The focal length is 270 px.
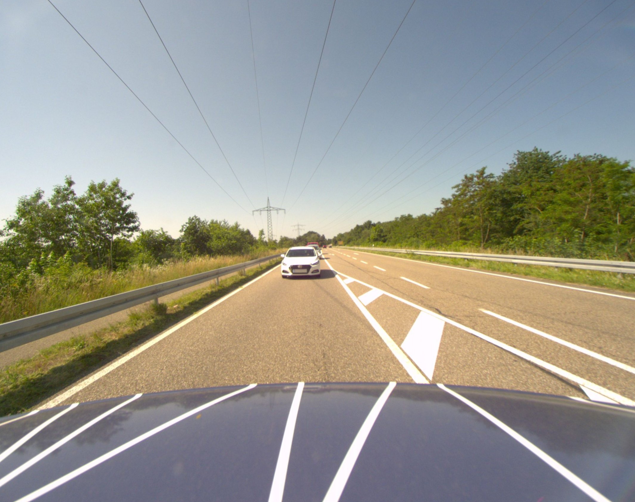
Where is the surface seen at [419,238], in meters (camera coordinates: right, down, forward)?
(15.91, -1.89, 43.57)

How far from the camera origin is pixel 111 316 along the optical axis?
4.48 metres

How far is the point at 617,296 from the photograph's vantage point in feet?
25.2

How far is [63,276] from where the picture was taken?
8423 millimetres

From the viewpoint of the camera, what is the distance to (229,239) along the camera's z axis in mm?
29038

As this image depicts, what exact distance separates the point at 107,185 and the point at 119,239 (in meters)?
6.75

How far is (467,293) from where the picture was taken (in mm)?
8753

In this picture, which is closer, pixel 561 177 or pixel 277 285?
pixel 277 285

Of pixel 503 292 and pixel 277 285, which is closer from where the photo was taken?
pixel 503 292

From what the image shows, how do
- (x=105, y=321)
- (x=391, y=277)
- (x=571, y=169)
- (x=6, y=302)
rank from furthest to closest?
(x=571, y=169), (x=391, y=277), (x=6, y=302), (x=105, y=321)

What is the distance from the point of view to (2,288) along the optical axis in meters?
6.28

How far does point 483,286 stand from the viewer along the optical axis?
997 cm

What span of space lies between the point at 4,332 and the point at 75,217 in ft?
49.3

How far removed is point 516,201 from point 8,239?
40499mm

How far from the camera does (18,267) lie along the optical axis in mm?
15665

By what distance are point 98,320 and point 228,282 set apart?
844 centimetres

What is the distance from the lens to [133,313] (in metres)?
5.02

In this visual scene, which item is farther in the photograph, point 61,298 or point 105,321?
point 61,298

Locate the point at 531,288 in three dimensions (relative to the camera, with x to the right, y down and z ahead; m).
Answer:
(7.02, 1.21, 9.36)

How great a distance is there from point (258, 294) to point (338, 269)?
910 cm

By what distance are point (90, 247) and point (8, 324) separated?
19323 millimetres

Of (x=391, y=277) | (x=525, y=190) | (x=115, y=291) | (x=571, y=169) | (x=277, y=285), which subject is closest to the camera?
(x=115, y=291)

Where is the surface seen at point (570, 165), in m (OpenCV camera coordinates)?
(21.69, -7.33, 24.50)
